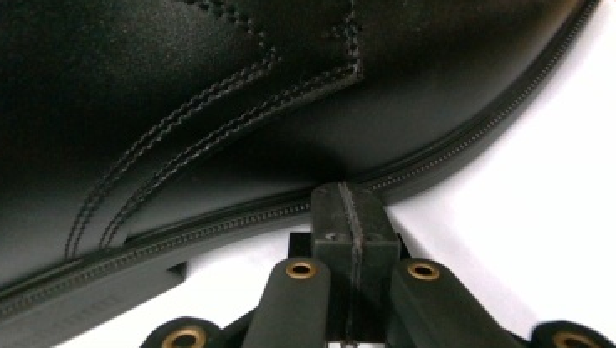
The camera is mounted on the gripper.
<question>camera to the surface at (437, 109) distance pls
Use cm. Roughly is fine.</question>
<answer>12 centimetres</answer>
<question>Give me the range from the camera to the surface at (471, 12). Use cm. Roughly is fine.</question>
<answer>11 centimetres</answer>
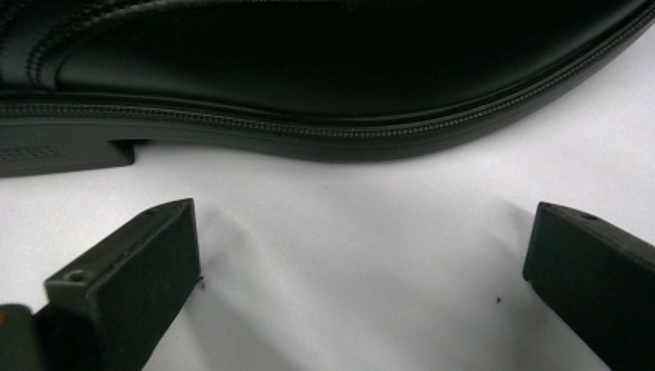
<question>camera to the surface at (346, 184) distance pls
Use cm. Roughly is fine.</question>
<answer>13 centimetres</answer>
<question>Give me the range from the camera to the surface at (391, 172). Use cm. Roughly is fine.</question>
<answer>13 centimetres</answer>
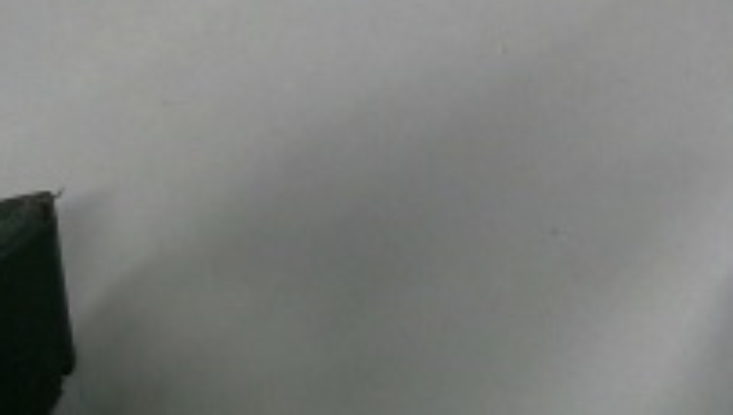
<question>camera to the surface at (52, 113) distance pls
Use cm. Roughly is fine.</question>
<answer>12 centimetres</answer>
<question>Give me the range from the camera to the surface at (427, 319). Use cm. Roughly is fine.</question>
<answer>11 centimetres</answer>
